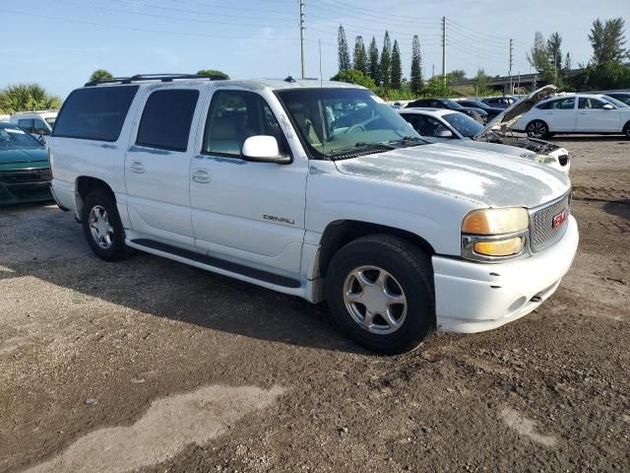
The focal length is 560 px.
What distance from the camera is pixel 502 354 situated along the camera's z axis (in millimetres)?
3770

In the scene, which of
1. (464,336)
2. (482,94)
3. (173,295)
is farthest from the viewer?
(482,94)

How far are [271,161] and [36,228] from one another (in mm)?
5275

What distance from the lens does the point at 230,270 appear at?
14.8 feet

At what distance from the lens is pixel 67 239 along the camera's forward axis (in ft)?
23.5

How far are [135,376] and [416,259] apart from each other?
1970 mm

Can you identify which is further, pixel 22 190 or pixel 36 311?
pixel 22 190

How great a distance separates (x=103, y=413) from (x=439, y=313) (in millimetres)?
2074

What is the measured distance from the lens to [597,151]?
15.9m

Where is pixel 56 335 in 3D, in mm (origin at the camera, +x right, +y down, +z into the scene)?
(-1980, 758, 4273)

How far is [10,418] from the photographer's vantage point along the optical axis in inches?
126

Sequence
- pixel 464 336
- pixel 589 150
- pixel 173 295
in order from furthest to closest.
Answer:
pixel 589 150, pixel 173 295, pixel 464 336

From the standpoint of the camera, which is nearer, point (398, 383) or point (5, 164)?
point (398, 383)

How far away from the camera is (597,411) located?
3.07 m

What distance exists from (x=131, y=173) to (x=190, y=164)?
928 mm

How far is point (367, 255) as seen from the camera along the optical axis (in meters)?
3.63

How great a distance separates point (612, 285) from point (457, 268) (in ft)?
8.07

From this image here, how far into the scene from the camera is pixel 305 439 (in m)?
2.92

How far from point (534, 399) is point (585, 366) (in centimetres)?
59

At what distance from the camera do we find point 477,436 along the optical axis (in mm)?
2912

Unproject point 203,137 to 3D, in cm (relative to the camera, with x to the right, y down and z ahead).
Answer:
(-93, -82, 464)

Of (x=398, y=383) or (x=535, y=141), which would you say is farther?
(x=535, y=141)

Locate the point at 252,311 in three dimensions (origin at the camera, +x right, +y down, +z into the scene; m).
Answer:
(-0.52, 0.62, 4.61)
